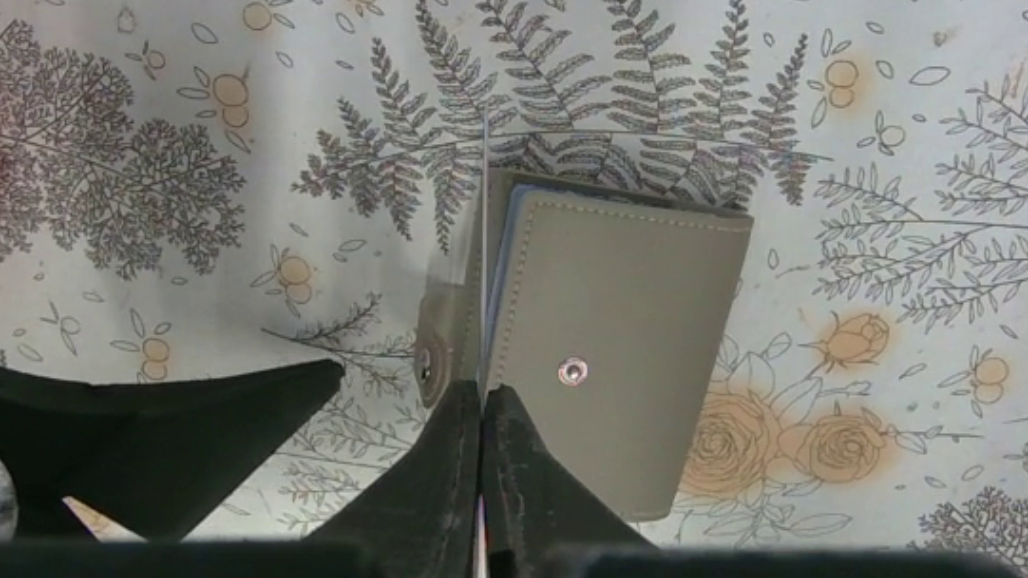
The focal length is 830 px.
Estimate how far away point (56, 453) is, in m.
0.198
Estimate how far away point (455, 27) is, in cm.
23.9
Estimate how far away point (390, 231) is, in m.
0.263
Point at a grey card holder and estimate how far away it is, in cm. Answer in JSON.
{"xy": [612, 263], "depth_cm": 23.3}
